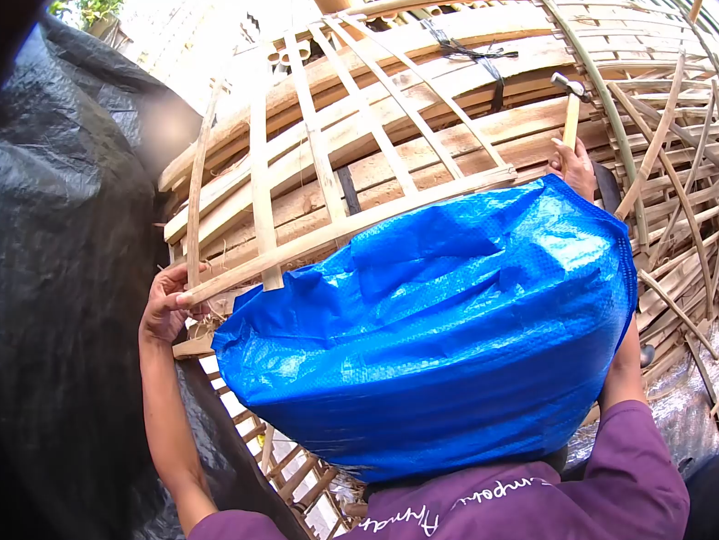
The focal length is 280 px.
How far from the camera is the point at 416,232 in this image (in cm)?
29.9

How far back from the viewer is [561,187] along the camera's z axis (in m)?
0.223

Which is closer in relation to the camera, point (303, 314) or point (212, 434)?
point (303, 314)

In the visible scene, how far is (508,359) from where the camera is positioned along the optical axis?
20.6 cm

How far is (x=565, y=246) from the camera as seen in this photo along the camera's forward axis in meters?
0.190

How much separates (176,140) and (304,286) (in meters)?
0.648

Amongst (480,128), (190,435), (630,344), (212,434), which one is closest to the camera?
(630,344)

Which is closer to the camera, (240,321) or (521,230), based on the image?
(521,230)

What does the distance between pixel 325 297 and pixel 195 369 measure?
0.659 metres

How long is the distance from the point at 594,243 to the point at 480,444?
26.2 centimetres

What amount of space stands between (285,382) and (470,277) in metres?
0.255

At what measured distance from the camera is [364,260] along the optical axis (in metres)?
0.325

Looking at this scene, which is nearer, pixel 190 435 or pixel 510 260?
pixel 510 260

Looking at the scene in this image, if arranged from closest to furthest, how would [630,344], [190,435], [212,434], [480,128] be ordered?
[630,344] → [190,435] → [480,128] → [212,434]

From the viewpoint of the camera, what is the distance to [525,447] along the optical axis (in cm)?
25.8

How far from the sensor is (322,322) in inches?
13.83

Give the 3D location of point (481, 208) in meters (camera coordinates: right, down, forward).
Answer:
(0.122, -0.062, 0.260)

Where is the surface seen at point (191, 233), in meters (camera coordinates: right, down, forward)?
(-0.232, -0.047, 0.334)

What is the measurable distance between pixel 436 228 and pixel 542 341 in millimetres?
157

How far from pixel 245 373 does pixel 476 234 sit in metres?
0.337

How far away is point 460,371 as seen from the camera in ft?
0.722

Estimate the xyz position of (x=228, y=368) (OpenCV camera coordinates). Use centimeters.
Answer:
(-19.2, 13.9, 35.6)

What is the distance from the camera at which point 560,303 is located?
186mm
